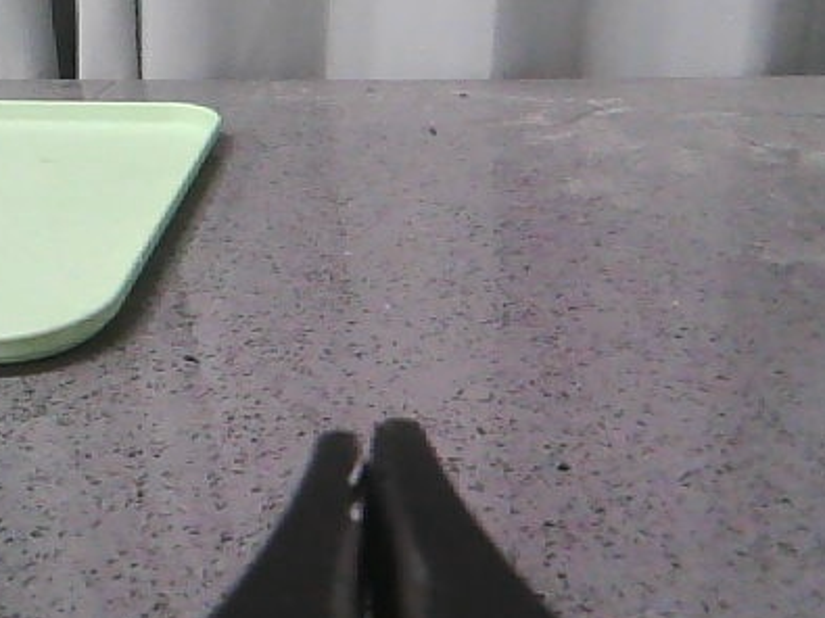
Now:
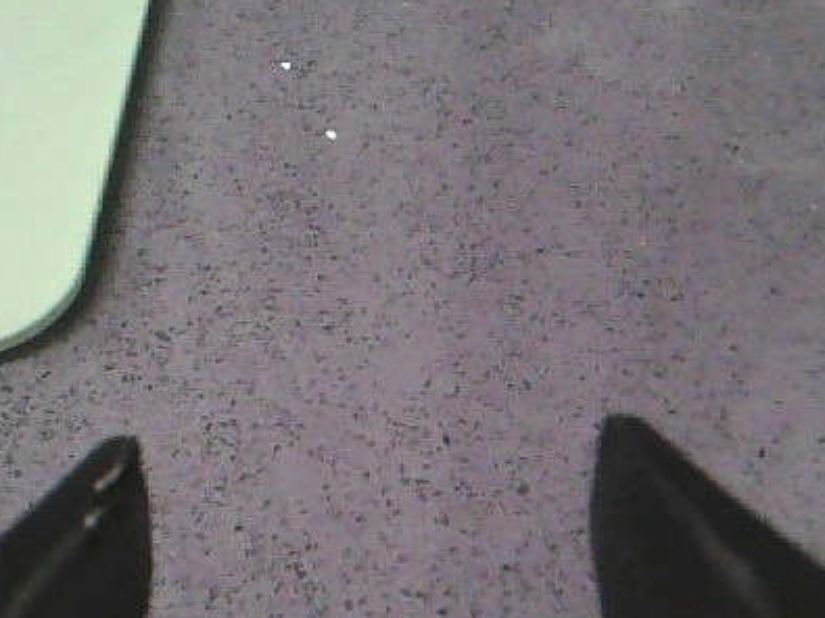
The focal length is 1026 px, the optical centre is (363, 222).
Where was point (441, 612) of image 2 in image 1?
hidden
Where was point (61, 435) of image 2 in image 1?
[78, 422]
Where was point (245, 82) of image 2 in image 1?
[287, 208]
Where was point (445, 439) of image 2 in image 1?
[479, 430]
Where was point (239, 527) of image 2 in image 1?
[256, 489]
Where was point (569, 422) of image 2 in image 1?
[610, 420]
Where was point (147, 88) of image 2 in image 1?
[195, 212]
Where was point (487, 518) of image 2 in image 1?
[526, 487]
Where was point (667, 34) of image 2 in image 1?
[685, 184]
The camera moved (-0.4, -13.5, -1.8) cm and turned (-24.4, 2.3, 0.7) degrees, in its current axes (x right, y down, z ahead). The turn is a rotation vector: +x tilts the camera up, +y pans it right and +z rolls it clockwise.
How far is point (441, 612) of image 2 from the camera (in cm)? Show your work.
In image 1: hidden, so can't triangulate
Estimated depth ≈ 27.8 cm
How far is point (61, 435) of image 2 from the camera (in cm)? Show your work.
In image 1: (78, 422)
Lens distortion: small
Corrected for the turn = (78, 422) rotated by (24.4, -2.3, -0.7) degrees = (30, -18)
Disparity in y = -18 - 435 = -453 px
Pixels from centre = -18 - 222 = -240 px
Depth = (focal length · move down - pixels from centre · move ahead) / disparity = (1026 · (-13.5) - (-240) · (-1.8)) / (-453) = (-13851 - 432) / (-453) = -14283 / (-453) = 31.5 cm
